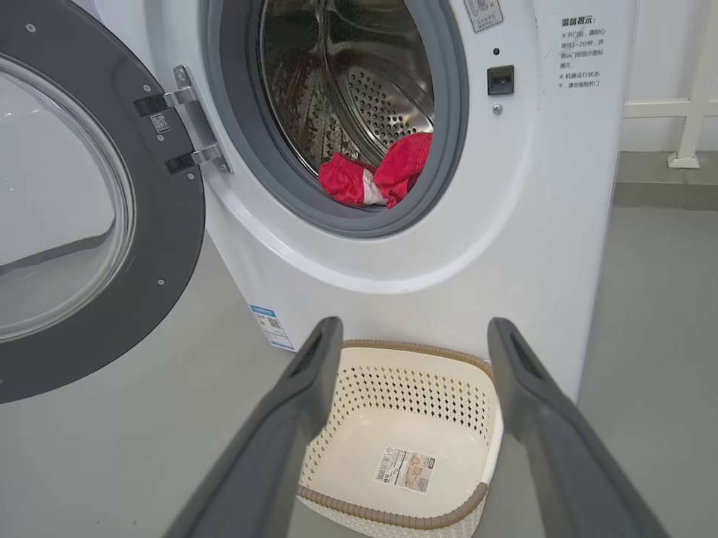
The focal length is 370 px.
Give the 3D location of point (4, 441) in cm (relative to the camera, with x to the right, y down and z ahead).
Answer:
(-69.9, 34.1, 77.4)

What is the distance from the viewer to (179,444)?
655 mm

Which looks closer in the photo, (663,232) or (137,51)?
(137,51)

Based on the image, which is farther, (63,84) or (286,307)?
(286,307)

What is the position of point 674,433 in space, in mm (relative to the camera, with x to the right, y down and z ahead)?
(422, 221, 440)

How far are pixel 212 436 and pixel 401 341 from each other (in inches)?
14.64

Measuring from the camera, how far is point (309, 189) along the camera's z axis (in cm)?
52.9

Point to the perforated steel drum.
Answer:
(373, 98)

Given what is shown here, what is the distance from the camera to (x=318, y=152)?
1.837 ft

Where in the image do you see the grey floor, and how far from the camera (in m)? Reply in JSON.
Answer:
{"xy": [710, 335], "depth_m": 0.538}

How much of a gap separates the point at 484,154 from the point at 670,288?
23.53 inches

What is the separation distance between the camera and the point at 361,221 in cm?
46.7

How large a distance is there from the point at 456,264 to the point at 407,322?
0.13 metres

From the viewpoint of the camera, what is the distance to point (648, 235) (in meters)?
0.80

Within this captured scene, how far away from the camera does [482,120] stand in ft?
1.04

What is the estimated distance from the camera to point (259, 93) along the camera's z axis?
19.95 inches

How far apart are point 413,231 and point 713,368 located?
0.52 meters

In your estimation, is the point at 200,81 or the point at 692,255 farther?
the point at 692,255

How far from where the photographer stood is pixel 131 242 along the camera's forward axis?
0.49 metres
